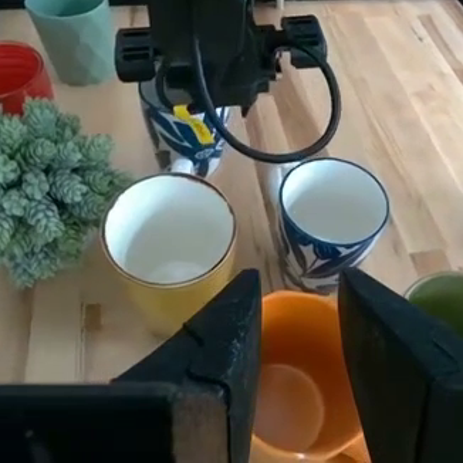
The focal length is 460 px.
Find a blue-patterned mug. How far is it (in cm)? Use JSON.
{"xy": [330, 195], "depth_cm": 38.3}
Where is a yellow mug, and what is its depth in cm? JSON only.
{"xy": [169, 227], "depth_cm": 35.8}
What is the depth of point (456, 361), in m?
0.063
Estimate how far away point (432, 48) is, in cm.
68.3
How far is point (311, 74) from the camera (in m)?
0.622
